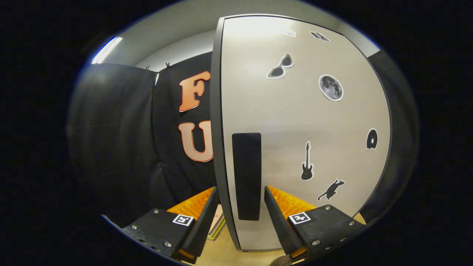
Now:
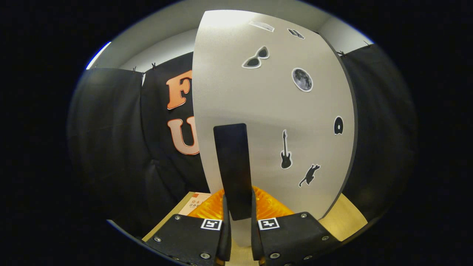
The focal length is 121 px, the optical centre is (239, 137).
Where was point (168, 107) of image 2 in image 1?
[180, 109]
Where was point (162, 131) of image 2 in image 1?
[172, 133]
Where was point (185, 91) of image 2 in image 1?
[199, 94]
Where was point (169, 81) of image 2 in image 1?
[183, 82]
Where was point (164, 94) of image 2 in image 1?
[177, 95]
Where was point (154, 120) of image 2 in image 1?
[165, 121]
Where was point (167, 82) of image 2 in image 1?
[181, 83]
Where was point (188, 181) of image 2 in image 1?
[195, 188]
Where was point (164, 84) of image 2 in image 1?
[178, 85]
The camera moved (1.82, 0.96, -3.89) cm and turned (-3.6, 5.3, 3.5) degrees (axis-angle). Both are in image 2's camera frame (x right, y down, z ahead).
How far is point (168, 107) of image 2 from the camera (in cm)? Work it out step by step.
Same point in image 1: (180, 109)
Lens distortion: too large to triangulate
Estimated depth ~ 74.2 cm
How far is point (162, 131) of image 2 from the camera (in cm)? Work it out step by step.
Same point in image 1: (172, 133)
Lens distortion: too large to triangulate
Estimated depth ~ 77.1 cm
